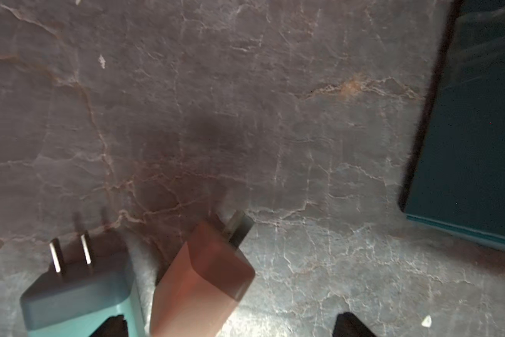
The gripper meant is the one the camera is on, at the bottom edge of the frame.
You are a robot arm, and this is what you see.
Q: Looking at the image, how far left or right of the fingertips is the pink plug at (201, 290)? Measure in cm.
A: Left 1.2 centimeters
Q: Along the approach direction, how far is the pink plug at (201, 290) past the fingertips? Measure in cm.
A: 1.4 centimeters
